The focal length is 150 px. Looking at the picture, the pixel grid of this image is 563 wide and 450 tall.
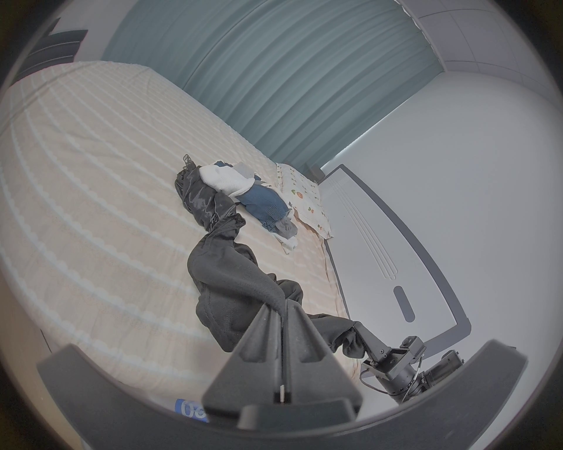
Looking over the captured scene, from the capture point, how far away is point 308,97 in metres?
1.192

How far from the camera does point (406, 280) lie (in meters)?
0.484

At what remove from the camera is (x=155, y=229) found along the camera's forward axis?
26.8 cm

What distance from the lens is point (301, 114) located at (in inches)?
51.42

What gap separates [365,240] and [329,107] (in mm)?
1364

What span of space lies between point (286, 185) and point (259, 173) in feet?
0.584

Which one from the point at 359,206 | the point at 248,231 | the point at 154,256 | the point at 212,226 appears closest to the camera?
the point at 154,256

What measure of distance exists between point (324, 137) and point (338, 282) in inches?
57.73

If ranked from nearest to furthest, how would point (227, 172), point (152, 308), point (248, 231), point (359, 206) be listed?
point (152, 308) → point (227, 172) → point (248, 231) → point (359, 206)

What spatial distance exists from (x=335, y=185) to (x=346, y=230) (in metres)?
0.495

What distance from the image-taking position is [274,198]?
530 mm

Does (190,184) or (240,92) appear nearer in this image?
(190,184)

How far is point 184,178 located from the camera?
1.210ft

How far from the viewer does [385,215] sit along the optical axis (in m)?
0.723

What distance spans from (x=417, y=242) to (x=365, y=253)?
25.7 centimetres

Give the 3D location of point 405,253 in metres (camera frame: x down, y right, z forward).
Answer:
(0.126, 0.544, 0.543)

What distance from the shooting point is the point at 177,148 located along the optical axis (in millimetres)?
454

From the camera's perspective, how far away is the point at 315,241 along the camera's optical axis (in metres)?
0.889

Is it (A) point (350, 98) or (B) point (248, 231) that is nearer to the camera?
(B) point (248, 231)

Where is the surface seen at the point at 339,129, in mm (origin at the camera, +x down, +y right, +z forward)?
(-1024, 635, 1407)

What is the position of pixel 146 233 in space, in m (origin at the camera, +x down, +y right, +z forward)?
(0.018, -0.274, 0.247)

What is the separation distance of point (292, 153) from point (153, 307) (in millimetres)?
1741

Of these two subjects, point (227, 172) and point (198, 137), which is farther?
point (198, 137)
